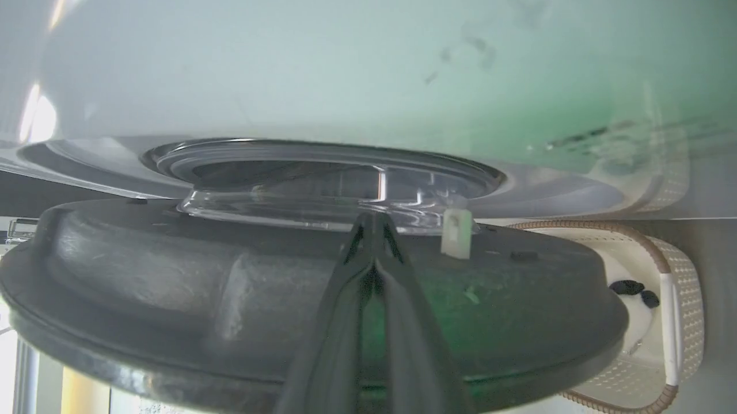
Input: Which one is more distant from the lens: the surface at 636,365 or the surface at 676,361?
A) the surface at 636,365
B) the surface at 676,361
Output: A)
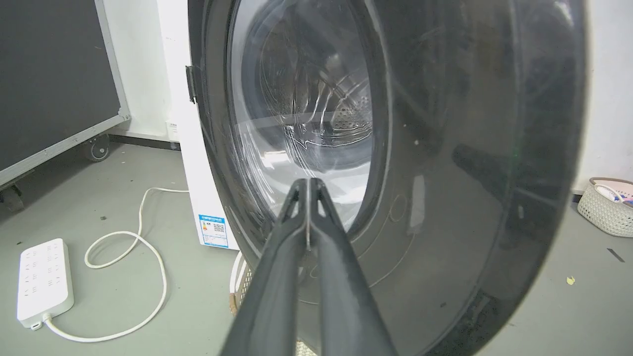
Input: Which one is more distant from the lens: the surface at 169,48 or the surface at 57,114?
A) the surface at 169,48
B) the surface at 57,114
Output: B)
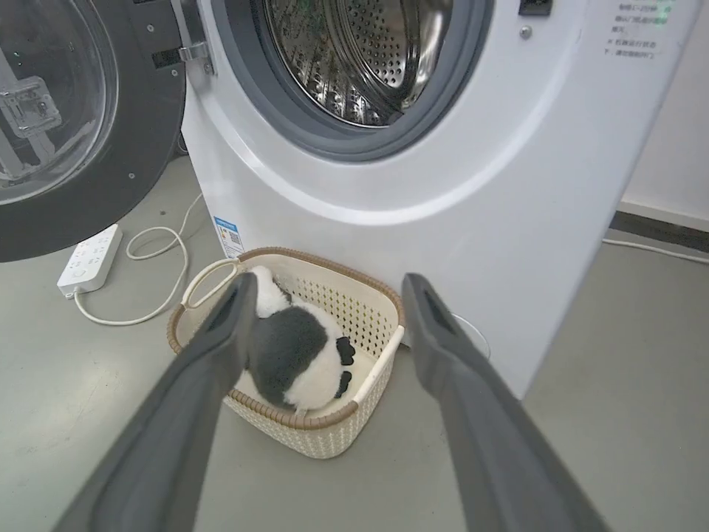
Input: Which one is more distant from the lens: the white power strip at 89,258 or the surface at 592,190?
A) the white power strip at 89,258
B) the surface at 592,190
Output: A)
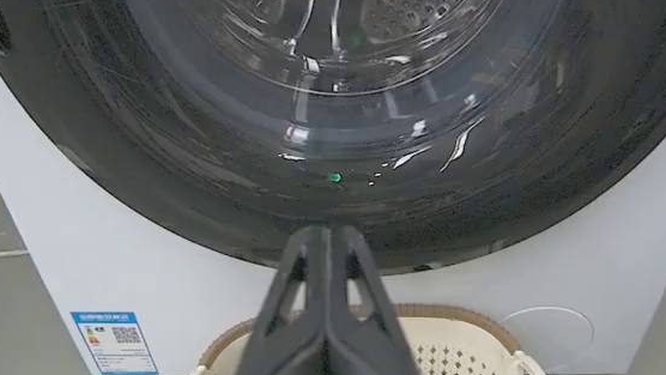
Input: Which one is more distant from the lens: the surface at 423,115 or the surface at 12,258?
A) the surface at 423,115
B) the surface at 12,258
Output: B)
